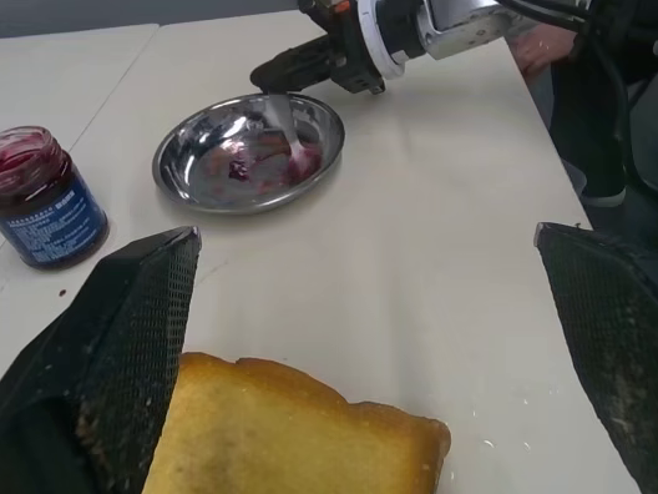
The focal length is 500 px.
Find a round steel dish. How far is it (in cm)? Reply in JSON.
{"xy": [247, 150], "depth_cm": 38.2}
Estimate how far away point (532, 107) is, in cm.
38.7
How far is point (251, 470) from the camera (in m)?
0.20
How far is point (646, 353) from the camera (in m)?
0.07
